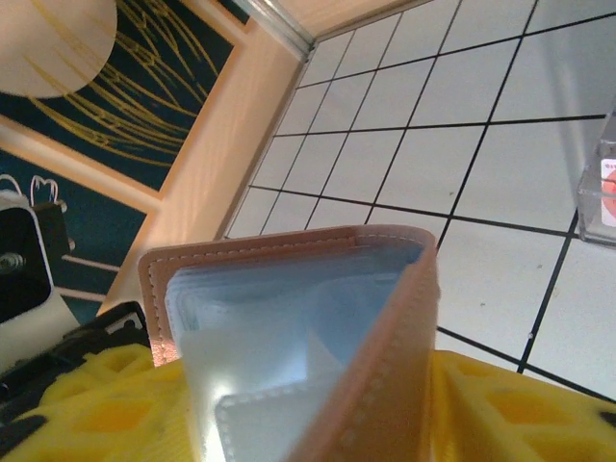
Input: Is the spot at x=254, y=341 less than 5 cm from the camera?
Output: no
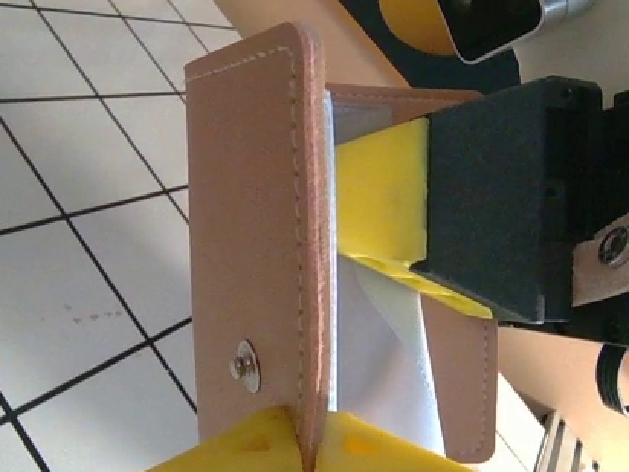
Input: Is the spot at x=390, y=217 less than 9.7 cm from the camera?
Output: no
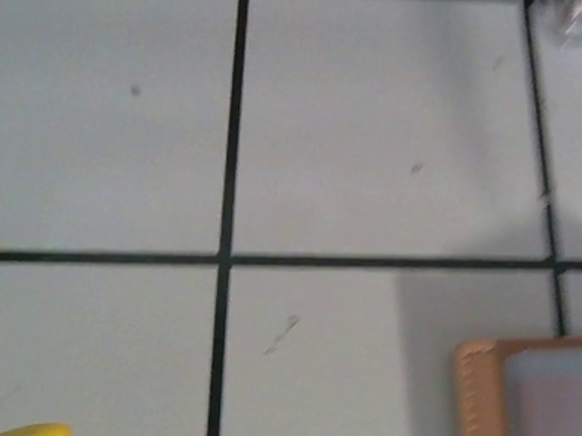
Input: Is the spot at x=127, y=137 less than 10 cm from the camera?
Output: no
